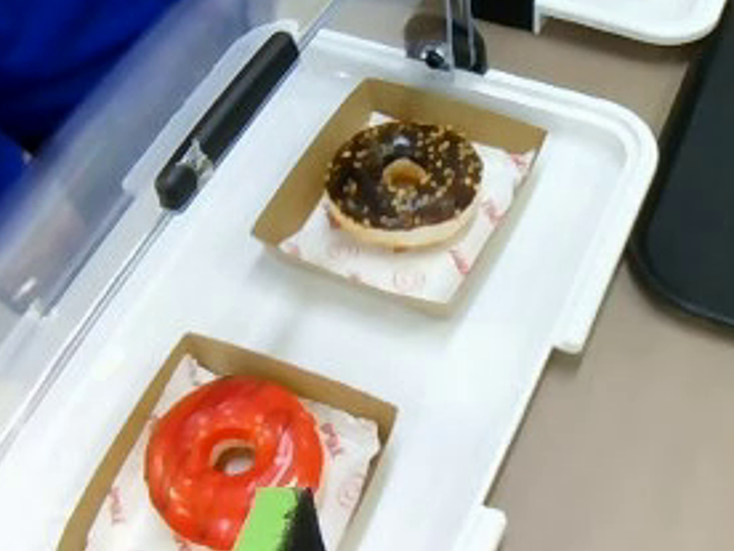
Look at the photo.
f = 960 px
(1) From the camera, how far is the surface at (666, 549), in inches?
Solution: 17.9 inches
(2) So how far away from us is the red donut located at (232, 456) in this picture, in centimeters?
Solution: 48.2 centimeters
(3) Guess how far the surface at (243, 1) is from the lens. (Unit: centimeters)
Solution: 49.1 centimeters
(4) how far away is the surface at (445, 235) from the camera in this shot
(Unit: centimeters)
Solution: 55.2 centimeters
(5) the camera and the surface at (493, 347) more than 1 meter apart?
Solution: No
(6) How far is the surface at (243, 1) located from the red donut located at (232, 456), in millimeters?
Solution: 234 millimeters
